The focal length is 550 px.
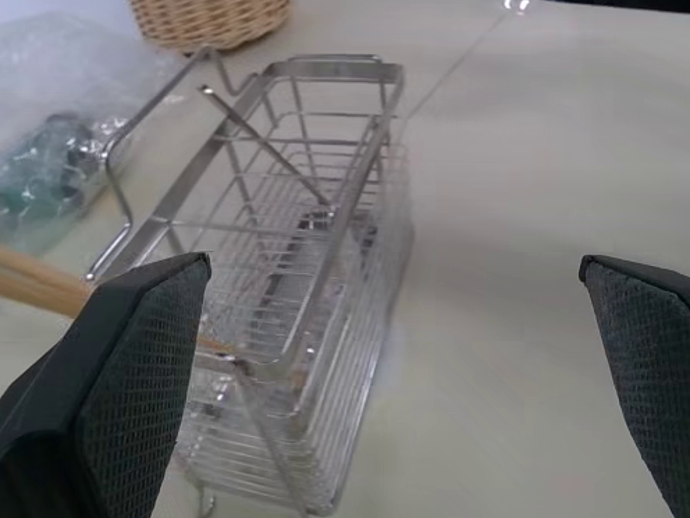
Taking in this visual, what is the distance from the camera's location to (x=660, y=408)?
80 millimetres

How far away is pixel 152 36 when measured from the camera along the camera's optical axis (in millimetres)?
650

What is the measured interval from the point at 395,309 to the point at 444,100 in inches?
10.06

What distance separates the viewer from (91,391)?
0.200 feet

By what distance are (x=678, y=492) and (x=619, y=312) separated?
0.028 metres

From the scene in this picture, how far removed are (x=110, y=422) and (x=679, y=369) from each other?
73mm

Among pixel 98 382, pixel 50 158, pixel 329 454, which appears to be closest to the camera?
pixel 98 382

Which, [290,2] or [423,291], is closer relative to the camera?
[423,291]

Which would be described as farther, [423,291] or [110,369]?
[423,291]

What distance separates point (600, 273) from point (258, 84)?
0.236m

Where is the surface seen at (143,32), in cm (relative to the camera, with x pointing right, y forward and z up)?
(-24.7, 65.7, 27.9)

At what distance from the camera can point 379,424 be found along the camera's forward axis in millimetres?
299

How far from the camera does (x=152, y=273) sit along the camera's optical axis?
0.085 meters

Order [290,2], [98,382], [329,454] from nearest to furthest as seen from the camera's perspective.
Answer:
[98,382] < [329,454] < [290,2]

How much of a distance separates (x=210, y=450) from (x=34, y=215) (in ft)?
0.901

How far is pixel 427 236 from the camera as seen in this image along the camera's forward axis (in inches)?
15.52

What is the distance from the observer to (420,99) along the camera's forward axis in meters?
0.529

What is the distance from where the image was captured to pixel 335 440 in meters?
0.286

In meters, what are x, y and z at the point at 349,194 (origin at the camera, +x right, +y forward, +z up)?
(0.002, 0.232, 0.028)

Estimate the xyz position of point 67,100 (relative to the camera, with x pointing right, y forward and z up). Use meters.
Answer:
(-0.257, 0.498, 0.147)

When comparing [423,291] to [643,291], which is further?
[423,291]

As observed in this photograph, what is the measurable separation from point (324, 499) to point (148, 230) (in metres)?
0.155

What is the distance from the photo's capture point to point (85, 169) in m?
0.459
